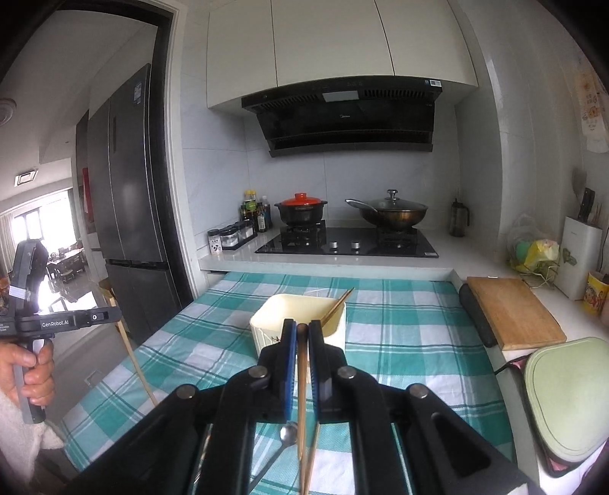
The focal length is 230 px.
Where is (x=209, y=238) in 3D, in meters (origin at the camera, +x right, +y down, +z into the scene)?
(-0.415, -0.114, 1.002)

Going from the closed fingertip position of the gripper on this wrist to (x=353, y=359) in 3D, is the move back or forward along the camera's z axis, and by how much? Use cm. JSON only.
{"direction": "forward", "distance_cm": 33.3}

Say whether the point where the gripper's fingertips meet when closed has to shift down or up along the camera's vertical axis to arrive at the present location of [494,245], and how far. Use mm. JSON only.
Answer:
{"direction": "up", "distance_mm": 108}

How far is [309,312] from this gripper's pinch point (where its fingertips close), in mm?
370

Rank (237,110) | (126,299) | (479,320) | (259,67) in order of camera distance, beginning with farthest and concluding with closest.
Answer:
1. (126,299)
2. (237,110)
3. (259,67)
4. (479,320)

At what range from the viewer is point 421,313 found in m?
0.576

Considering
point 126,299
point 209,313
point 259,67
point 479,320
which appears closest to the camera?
point 479,320

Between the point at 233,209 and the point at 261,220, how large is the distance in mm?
176

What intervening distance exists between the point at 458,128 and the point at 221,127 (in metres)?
1.294

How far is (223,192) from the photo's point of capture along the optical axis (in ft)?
3.789

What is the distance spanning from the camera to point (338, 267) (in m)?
0.810

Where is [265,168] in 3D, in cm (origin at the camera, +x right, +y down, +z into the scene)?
(-21.9, -58.2, 134.5)

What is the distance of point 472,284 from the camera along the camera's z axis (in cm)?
52.9

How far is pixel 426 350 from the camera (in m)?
0.445

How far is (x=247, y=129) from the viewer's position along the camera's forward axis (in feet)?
4.181

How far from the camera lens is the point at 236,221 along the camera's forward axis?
4.206 ft

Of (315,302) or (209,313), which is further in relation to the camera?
(209,313)

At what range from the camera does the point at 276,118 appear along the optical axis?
1.028 meters

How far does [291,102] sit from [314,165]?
1.357ft

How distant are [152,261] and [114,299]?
0.901 meters

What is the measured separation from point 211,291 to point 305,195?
61.3 centimetres

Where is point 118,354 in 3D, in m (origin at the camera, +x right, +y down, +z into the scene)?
(-1.576, 0.787, 1.452)

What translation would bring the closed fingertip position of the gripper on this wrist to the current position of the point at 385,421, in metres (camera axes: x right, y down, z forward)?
(0.022, 0.006, -0.080)

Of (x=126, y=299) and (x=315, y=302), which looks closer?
(x=315, y=302)

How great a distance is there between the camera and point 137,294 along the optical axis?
120.8 centimetres

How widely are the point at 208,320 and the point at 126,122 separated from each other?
1107 mm

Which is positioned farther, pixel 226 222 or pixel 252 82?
pixel 226 222
